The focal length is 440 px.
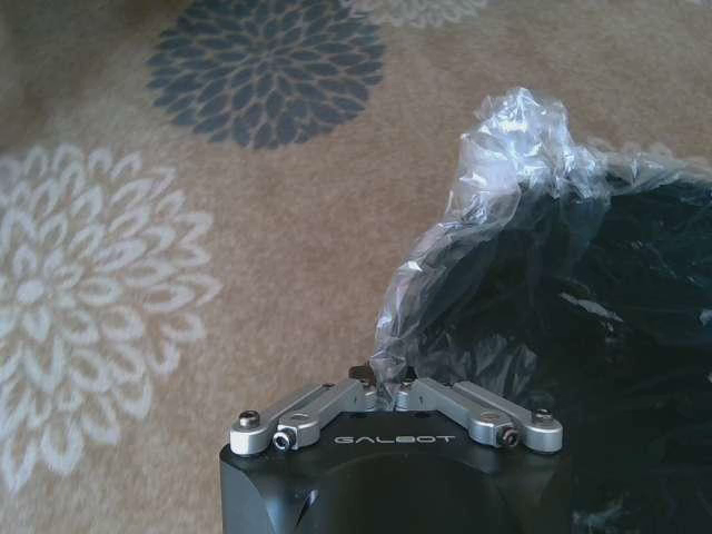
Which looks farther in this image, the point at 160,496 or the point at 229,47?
the point at 229,47

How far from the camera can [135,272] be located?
21.26 inches

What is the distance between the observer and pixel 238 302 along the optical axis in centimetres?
52.6

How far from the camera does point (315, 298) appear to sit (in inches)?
20.86

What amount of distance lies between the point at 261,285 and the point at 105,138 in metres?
0.334

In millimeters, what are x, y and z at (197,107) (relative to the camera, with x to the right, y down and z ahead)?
(-240, -248, 651)

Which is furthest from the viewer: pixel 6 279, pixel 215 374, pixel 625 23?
pixel 625 23

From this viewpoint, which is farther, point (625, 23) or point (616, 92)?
point (625, 23)

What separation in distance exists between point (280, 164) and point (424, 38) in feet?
1.111

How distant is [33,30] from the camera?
712 mm

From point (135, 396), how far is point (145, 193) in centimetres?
27.0

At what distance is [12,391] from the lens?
478 millimetres

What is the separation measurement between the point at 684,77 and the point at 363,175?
1.801ft

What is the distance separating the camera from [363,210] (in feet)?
1.909

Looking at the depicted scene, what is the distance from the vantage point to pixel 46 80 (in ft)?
2.192

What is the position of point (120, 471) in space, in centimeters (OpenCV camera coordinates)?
(-24.5, 20.4, 44.7)

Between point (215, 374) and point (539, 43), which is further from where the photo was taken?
point (539, 43)

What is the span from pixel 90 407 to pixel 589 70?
2.758 feet

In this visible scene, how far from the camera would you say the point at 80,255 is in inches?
21.57

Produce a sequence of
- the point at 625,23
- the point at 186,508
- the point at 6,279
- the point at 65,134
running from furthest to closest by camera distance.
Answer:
the point at 625,23 → the point at 65,134 → the point at 6,279 → the point at 186,508

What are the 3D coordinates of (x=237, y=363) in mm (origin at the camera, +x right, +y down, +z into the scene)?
(-137, 102, 496)

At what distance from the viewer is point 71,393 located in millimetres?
478

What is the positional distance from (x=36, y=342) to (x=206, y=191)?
268 millimetres
